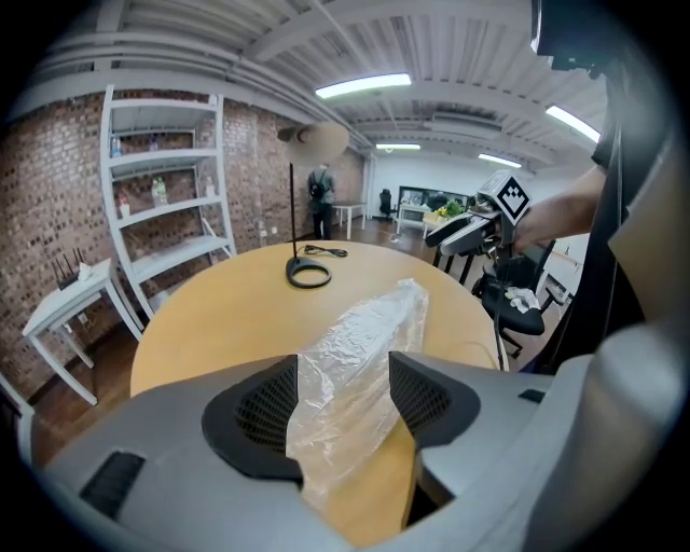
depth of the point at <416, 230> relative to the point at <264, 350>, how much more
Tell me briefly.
I'd say 4.7 metres.
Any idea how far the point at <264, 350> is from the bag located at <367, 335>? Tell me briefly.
Roughly 0.2 metres.
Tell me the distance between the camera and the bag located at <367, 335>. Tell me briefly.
About 0.3 metres.
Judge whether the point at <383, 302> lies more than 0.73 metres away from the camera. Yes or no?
no
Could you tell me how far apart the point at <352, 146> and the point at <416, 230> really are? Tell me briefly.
Around 3.4 metres, point to point.
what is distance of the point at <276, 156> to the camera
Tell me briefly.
It's 2.3 metres away.
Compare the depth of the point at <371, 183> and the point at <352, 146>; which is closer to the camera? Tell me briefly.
Looks like the point at <352, 146>.
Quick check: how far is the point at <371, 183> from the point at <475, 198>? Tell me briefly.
Roughly 6.4 metres.
